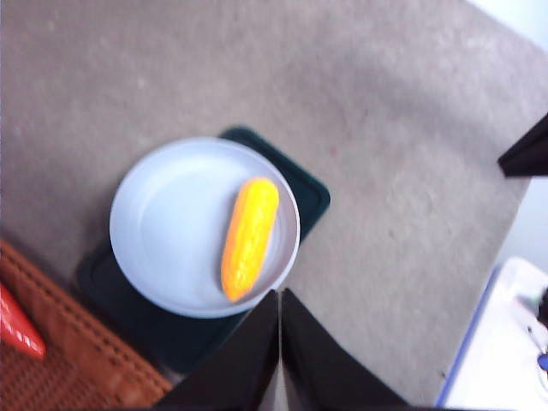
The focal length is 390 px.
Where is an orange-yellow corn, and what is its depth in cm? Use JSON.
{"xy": [248, 236], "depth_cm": 41.9}
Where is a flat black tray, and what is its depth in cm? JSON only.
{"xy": [307, 193], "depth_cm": 49.8}
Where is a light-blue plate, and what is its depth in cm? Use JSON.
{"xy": [163, 231], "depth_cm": 44.2}
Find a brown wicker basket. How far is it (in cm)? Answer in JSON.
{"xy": [77, 360], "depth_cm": 35.4}
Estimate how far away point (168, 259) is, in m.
0.428
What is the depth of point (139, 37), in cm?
56.5
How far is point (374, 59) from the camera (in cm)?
63.4
